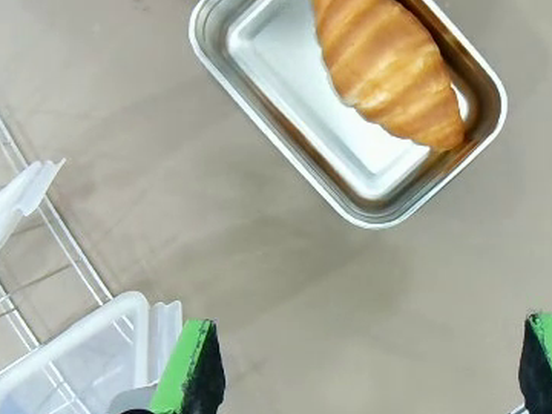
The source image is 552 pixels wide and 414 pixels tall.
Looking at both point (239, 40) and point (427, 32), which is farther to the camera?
point (239, 40)

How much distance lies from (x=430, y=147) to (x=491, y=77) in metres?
0.078

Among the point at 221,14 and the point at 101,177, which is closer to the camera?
the point at 221,14

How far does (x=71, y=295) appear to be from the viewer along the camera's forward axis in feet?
1.414

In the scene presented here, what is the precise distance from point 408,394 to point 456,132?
0.667 ft

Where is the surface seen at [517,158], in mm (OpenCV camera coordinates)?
(168, -33, 363)

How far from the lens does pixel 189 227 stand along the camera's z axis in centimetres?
40.6

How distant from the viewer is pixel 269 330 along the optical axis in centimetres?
41.0

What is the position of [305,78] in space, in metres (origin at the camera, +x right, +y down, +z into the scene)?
(0.020, -0.088, 0.377)

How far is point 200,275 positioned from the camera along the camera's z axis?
0.411 m

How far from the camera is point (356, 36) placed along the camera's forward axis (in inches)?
13.00

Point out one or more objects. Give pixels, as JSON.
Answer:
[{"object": "matching steel tin", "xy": [220, 49]}]

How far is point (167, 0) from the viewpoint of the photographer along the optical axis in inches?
15.08

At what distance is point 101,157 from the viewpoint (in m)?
0.409

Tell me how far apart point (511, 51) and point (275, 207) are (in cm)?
20.1

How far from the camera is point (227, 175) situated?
0.396 metres

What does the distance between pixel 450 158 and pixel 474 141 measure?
23 mm

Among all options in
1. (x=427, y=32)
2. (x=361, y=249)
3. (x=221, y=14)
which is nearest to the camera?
(x=427, y=32)
